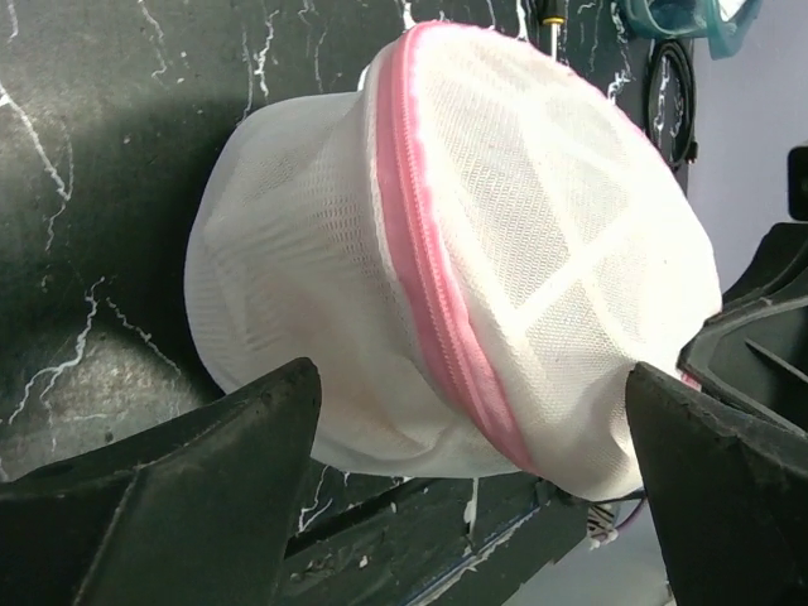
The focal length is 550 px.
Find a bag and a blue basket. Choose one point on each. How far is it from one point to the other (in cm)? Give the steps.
Bag: pixel (451, 243), depth ≈ 12.0 cm
Blue basket: pixel (669, 25), depth ≈ 48.7 cm
Gap across the image ≈ 29.8 cm
Depth gap = 48.7 - 12.0 = 36.7 cm
Total distance = sqrt(gap across the image^2 + depth gap^2) = sqrt(29.8^2 + 36.7^2) = 47.3 cm
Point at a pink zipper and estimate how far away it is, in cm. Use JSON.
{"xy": [455, 356], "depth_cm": 12.2}
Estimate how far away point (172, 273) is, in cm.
19.2
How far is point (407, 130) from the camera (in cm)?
11.9
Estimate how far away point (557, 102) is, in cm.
15.2
